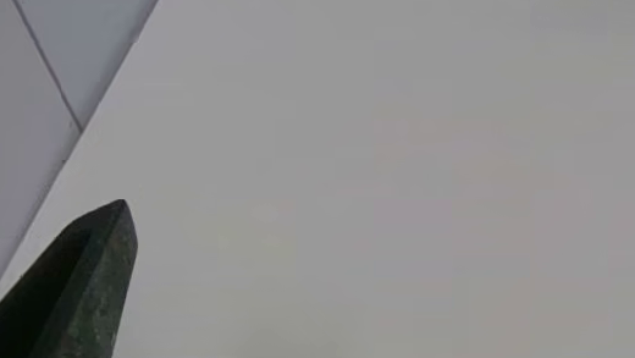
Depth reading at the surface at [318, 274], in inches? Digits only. 13.8
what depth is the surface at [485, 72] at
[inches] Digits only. 16.5
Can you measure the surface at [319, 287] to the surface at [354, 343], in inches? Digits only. 1.3
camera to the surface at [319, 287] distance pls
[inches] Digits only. 13.7
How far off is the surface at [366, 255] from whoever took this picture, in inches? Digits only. 14.0
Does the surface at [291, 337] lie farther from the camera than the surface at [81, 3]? no
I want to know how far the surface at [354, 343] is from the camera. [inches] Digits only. 12.9
